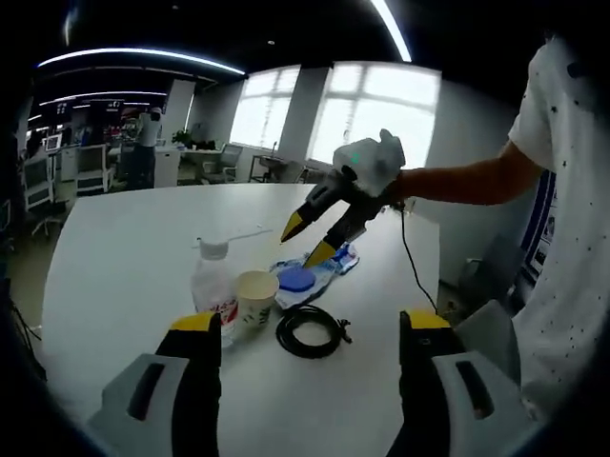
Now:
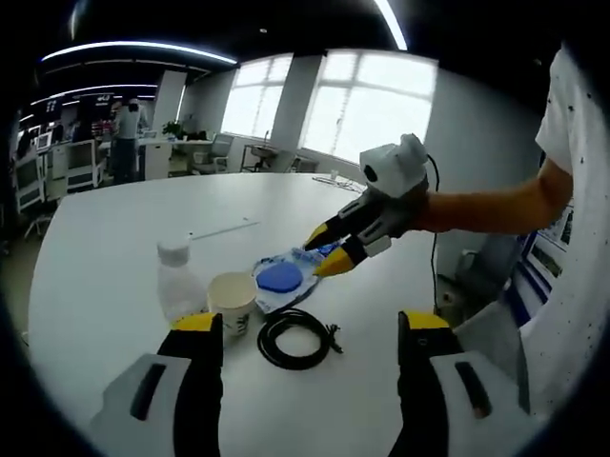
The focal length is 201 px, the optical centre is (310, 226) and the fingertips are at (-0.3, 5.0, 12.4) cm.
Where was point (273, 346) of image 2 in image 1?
[290, 337]
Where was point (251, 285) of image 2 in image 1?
[273, 281]
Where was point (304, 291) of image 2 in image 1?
[317, 290]
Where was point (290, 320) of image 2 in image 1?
[305, 315]
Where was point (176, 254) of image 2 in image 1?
[218, 249]
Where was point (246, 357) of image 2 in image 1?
[266, 347]
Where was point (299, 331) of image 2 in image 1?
[313, 325]
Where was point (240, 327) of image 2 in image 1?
[262, 319]
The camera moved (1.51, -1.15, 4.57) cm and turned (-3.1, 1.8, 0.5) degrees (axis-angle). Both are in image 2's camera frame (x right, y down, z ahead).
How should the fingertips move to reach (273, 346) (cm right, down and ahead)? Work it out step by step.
In image 1: (290, 337)
Lens distortion: too large to triangulate
Depth by eye ~ 24.8 cm
Right of the camera ~ -5.3 cm
Down from the camera ~ 17.3 cm
From the fingertips = (right, down, depth) - fingertips = (-5.3, 17.3, 24.8) - (-0.3, 5.0, 12.4) = (-5.0, 12.3, 12.4) cm
Would the fingertips close on that exact spot? no
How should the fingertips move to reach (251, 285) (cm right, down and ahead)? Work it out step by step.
In image 1: (273, 281)
Lens distortion: too large to triangulate
Depth by eye ~ 26.7 cm
Right of the camera ~ -8.4 cm
Down from the camera ~ 8.3 cm
From the fingertips = (right, down, depth) - fingertips = (-8.4, 8.3, 26.7) - (-0.3, 5.0, 12.4) = (-8.1, 3.3, 14.3) cm
Would the fingertips close on that exact spot? no
